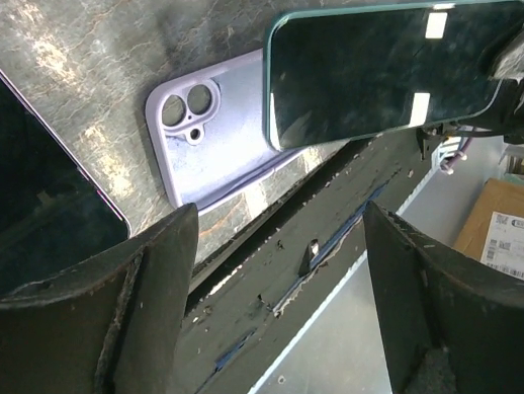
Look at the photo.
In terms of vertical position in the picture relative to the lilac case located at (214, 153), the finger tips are further down.
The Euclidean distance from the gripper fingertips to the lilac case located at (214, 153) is 4in.
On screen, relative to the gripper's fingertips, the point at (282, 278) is lower.
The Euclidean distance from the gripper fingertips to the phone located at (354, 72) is 3in.
